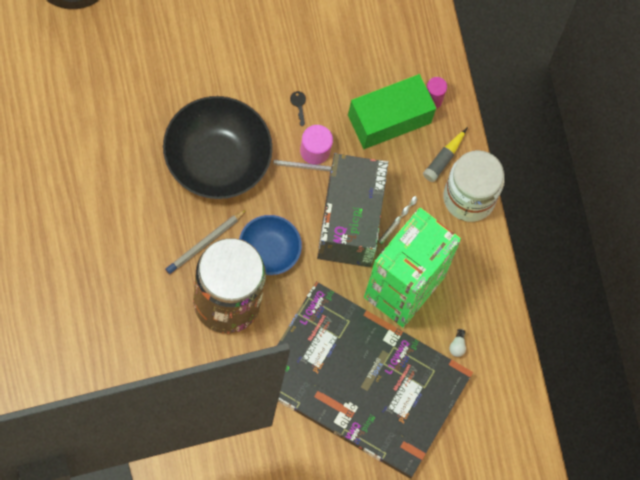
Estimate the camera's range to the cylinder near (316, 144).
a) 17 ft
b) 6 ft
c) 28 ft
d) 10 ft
d) 10 ft
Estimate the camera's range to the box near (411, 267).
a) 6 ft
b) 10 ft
b) 10 ft
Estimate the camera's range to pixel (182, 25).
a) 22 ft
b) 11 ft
b) 11 ft
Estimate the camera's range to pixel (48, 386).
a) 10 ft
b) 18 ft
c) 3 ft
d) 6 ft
a) 10 ft
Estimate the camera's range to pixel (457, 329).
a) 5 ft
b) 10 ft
b) 10 ft
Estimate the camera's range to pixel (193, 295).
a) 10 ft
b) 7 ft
a) 10 ft
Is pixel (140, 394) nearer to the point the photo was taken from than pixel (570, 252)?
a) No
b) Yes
b) Yes
